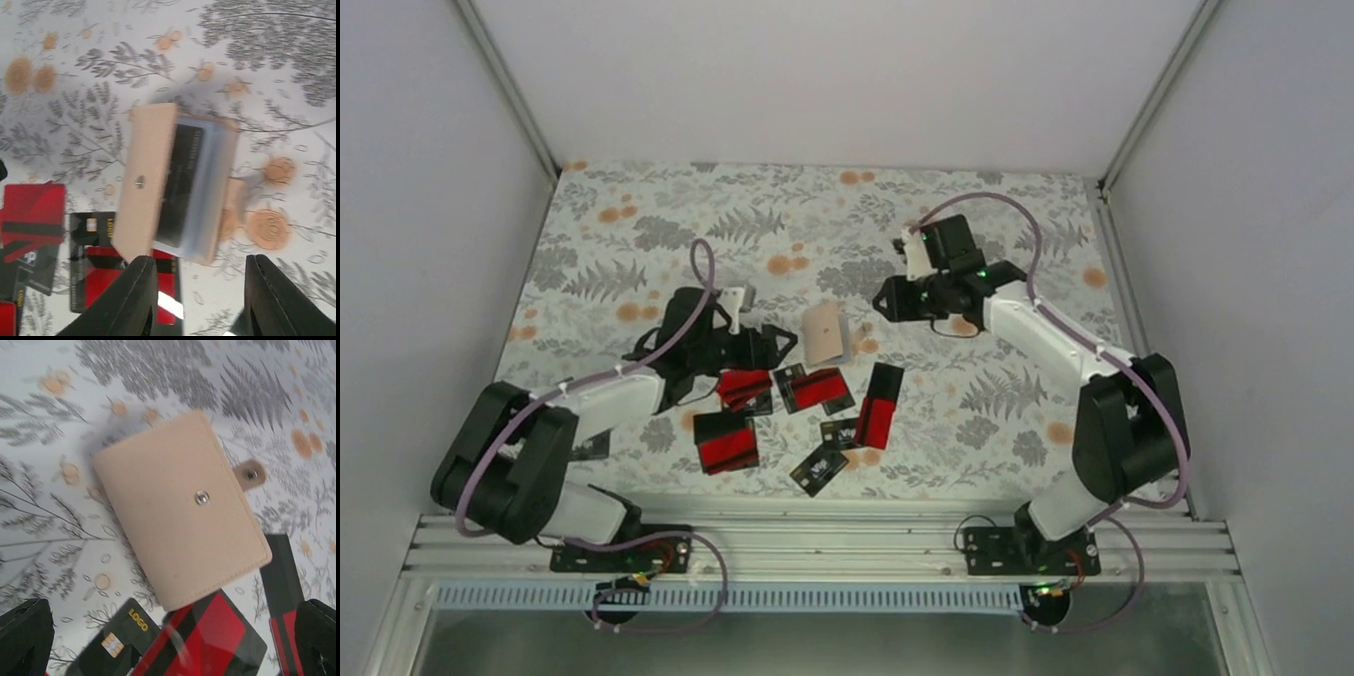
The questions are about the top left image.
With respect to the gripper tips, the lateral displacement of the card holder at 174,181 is 0.9 inches to the left.
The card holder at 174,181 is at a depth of 9.1 inches.
